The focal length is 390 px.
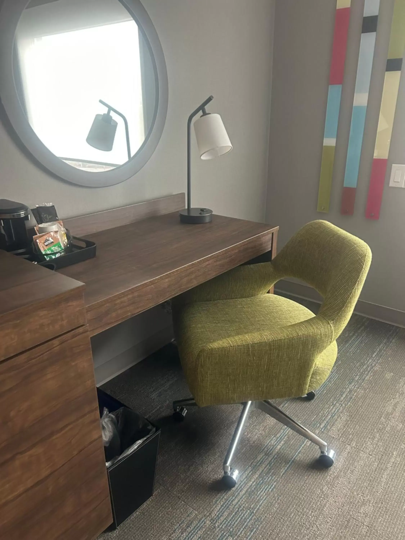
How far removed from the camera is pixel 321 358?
131 centimetres

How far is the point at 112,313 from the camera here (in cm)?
106

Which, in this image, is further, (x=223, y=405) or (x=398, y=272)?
(x=398, y=272)

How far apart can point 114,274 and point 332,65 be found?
1.78m

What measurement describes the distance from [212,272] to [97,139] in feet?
2.30

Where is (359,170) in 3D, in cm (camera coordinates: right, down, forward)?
(89, -57, 220)

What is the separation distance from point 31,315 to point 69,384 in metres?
0.22

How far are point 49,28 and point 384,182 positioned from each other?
1.77 metres

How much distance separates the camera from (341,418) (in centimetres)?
164

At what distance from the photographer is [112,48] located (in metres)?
1.49

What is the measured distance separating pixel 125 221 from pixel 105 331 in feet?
1.70

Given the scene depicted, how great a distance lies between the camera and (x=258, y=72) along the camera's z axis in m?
2.24

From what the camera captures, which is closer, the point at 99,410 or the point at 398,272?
the point at 99,410

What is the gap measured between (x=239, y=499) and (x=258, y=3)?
93.0 inches

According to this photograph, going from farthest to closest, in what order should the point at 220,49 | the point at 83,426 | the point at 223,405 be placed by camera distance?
the point at 220,49 > the point at 223,405 > the point at 83,426

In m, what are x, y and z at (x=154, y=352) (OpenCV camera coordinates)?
(-0.26, 0.44, 2.08)

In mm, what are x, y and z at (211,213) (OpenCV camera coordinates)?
(43, -260, 1776)

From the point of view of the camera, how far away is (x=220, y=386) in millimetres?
1192

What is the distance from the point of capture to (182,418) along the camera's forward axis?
5.32 feet

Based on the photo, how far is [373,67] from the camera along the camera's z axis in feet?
6.57

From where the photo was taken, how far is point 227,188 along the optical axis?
7.33ft

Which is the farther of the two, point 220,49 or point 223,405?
point 220,49

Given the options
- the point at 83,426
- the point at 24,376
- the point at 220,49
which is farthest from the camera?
the point at 220,49
